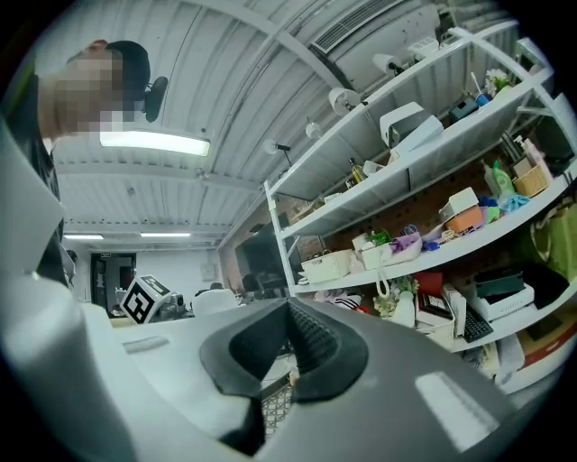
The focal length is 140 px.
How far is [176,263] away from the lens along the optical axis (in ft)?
11.805

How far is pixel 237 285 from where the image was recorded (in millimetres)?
3363

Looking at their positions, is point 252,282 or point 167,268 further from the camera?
point 167,268

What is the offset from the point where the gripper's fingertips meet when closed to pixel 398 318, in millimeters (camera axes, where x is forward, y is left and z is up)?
(310, -462, -315)

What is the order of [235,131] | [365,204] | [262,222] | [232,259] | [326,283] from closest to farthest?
[326,283] → [365,204] → [235,131] → [262,222] → [232,259]

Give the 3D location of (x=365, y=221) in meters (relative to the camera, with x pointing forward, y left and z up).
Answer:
(1.138, -0.697, 0.083)

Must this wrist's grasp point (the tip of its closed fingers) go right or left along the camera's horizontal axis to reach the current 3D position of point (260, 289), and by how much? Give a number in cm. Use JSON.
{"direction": "left", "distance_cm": 34.2}

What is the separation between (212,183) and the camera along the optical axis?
186.3 centimetres

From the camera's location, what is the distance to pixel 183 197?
2155 millimetres

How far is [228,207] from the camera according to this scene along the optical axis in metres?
3.003

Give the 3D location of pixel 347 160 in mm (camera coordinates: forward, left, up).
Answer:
(979, -475, 570)

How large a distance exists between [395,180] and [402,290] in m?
0.598

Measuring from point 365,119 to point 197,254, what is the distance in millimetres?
5285

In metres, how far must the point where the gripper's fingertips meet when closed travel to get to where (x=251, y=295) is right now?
2.291

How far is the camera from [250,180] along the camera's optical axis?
2339mm

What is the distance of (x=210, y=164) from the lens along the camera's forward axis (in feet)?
5.763

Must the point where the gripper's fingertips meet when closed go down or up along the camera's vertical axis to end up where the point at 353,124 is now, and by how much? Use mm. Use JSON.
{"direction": "up", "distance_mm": 686}

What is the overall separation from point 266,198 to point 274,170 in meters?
0.515

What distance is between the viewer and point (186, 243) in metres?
3.804

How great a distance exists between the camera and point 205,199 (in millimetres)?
2457

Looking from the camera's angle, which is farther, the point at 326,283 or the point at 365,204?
the point at 365,204

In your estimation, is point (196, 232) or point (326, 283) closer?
point (326, 283)

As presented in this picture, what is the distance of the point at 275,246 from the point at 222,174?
158.3 cm

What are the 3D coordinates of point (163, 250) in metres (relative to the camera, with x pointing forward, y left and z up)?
(3.352, 3.904, -0.615)

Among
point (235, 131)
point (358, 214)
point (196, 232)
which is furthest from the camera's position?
point (196, 232)

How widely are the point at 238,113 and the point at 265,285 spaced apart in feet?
6.538

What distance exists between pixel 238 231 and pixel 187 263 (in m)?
2.397
